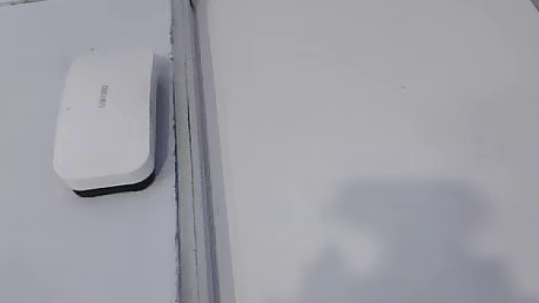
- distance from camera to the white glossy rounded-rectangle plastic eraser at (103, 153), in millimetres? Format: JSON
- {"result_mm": 380}
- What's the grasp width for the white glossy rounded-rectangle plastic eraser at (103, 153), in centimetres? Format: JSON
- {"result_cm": 6.6}
